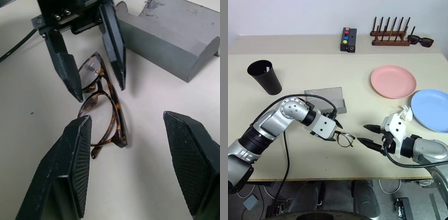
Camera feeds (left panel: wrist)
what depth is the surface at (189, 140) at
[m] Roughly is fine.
The camera is 0.07 meters from the surface at (189, 140).
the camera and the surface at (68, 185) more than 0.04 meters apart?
yes
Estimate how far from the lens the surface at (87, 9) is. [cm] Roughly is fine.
The depth is 17 centimeters.
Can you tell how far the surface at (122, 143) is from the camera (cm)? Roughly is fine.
Its depth is about 16 centimeters.
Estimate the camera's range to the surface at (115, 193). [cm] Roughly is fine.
Its depth is about 14 centimeters.
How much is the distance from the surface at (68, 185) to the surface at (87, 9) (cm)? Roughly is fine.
I get 16 centimeters.
